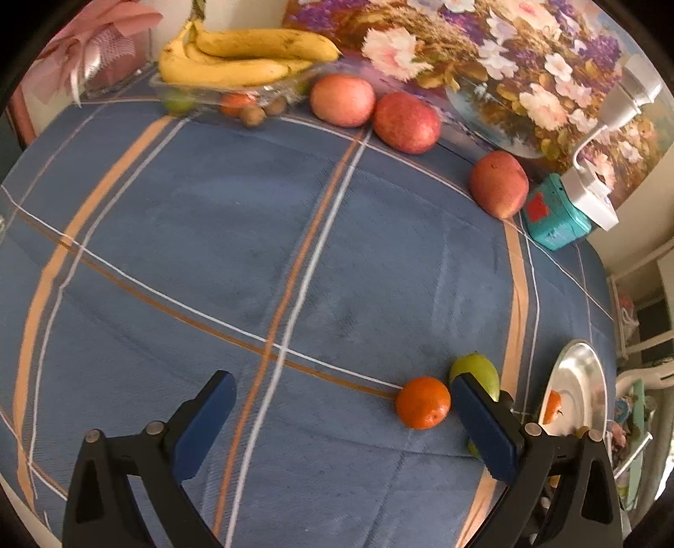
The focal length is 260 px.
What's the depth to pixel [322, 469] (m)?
0.142 m
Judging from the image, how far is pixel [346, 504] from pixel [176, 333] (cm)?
16.4 cm
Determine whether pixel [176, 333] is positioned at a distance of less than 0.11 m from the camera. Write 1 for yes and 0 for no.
0
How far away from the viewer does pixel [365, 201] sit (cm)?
21.7 cm
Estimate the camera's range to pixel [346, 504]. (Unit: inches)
5.3 in
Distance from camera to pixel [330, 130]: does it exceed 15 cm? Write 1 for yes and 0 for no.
1
